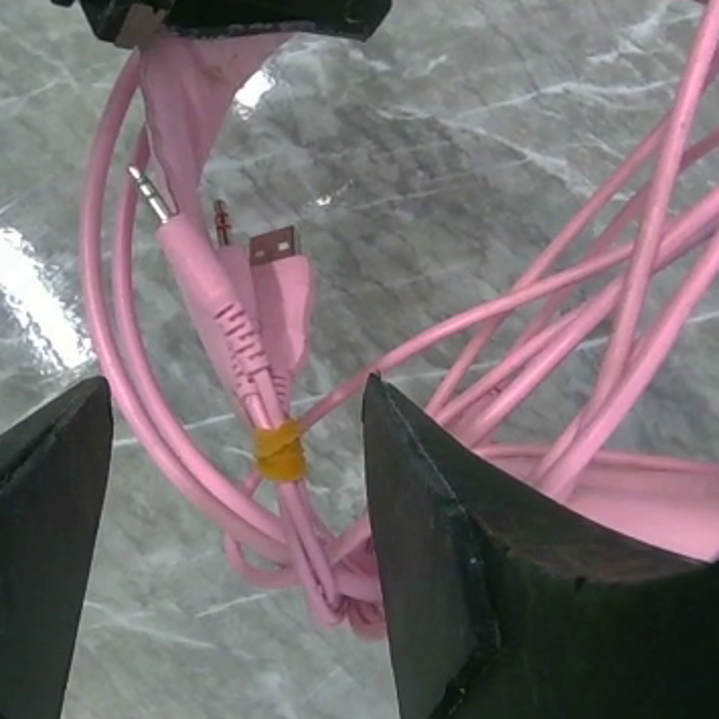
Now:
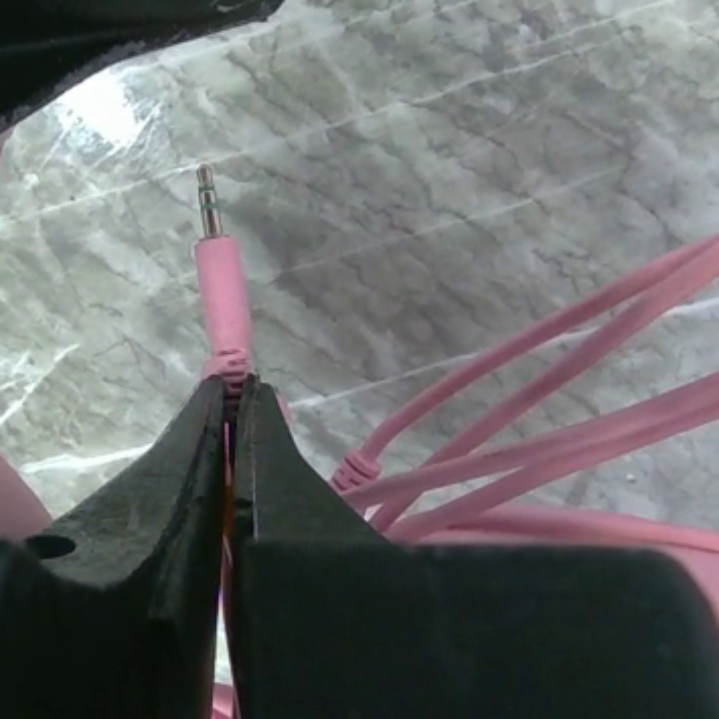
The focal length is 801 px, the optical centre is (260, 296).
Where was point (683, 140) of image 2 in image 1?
[515, 248]
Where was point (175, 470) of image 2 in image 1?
on the gripper
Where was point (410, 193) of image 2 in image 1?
[346, 265]
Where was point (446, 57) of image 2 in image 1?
[373, 184]
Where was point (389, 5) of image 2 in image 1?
[341, 150]
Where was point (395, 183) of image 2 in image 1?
[338, 258]
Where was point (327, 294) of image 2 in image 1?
hidden
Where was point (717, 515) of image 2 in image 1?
hidden
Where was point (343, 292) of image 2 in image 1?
hidden
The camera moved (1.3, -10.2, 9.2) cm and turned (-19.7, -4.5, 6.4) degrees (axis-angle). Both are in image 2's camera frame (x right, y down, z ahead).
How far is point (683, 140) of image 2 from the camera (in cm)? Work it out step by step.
Match in image 1: (515, 248)
Lens distortion: small
Without the rotation = (515, 248) rotated by (19.7, 4.5, -6.4) degrees = (590, -89)
Shift in y = -89 - 140 = -229 px
Pixels from centre = -89 - 296 = -385 px
Depth = (focal length · move down - pixels from centre · move ahead) / shift = (801 · (-10.2) - (-385) · 9.2) / (-229) = (-8170.2 - (-3542)) / (-229) = -4628.2 / (-229) = 20.2 cm
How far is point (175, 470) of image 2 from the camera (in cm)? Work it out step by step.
Match in image 1: it moves with the camera, so can't triangulate
Estimated depth ≈ 9.8 cm
